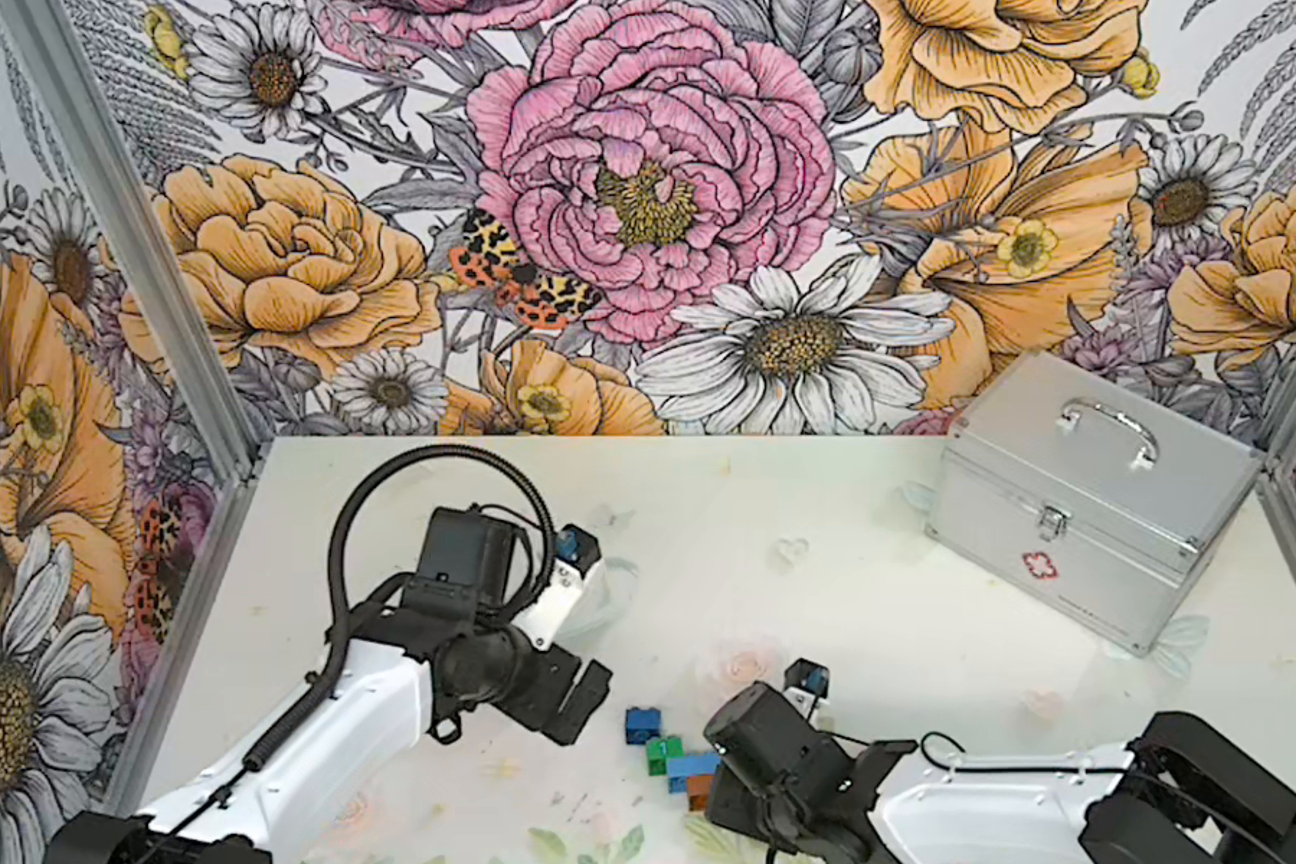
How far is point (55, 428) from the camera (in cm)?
94.3
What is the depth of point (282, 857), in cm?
49.6
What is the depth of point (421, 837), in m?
0.944
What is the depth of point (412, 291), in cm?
111.4
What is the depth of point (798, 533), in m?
1.165
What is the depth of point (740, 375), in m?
1.206
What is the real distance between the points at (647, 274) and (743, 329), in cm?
12.1
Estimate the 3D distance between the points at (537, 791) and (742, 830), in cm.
20.3
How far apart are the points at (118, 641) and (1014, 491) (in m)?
0.862
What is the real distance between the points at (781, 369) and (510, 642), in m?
0.540
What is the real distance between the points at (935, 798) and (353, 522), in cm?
41.3
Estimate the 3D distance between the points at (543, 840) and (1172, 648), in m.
0.627
